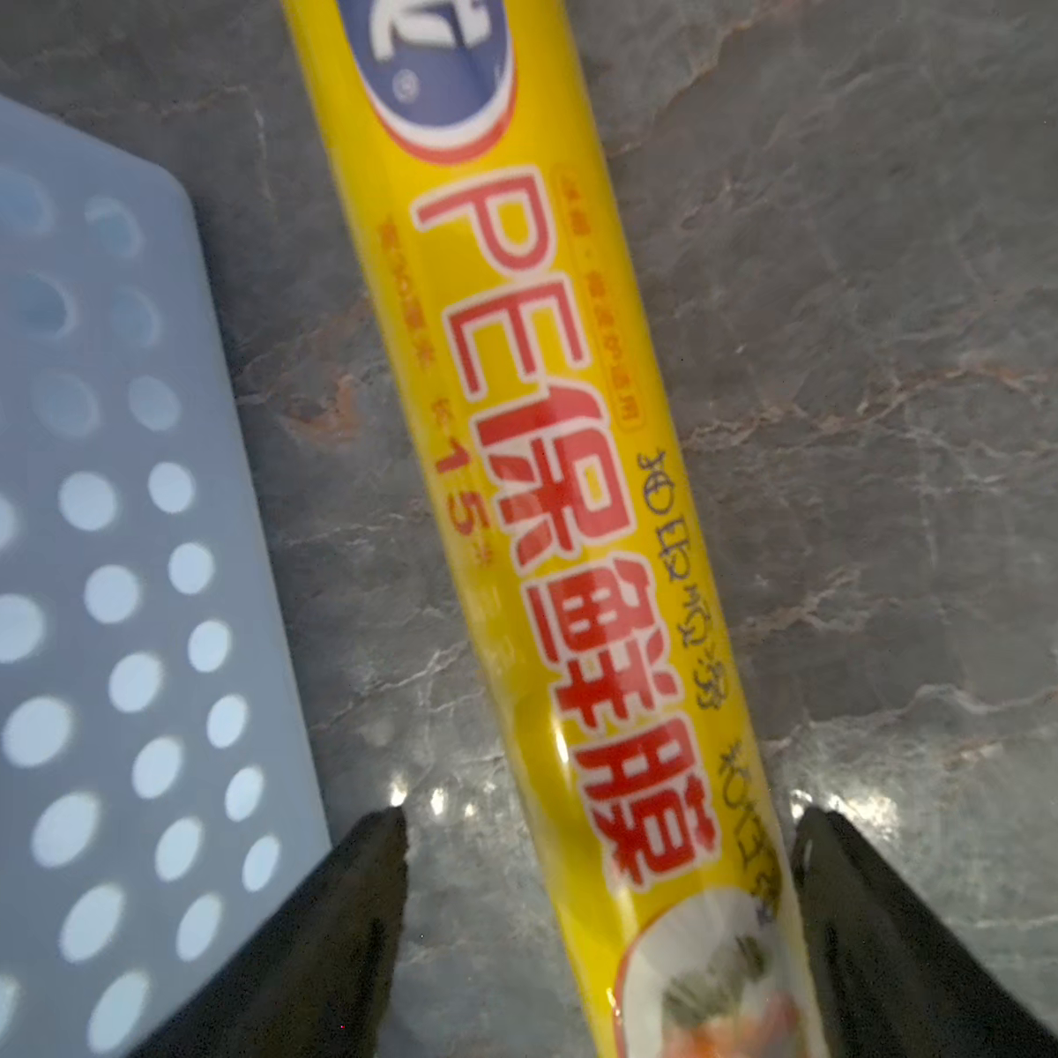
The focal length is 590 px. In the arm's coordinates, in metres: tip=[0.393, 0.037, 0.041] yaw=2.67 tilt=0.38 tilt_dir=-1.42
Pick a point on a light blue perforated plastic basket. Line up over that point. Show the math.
Light blue perforated plastic basket: at (36, 821)
Spot straight below the gripper: (597, 854)
Offset right in the image ≈ -0.075 m
Offset up in the image ≈ 0.012 m
Image right, in the arm's axes = (cos(yaw), sin(yaw)) = (cos(2.67), sin(2.67)) = (-0.891, 0.454)
Image up, in the arm's axes = (-sin(yaw), cos(yaw)) = (-0.454, -0.891)
Move = offset right * image right + offset up * image up = -0.075 * (-0.891, 0.454) + 0.012 * (-0.454, -0.891) = (0.061, -0.045) m
New position = tip + move = (0.393, 0.037) + (0.061, -0.045) = (0.454, -0.008) m
Length of the move = sqrt(0.061^2 + (-0.045)^2) = 0.076 m
Lined up before moving (within 0.02 m)? 0.076 >= 0.02, so no
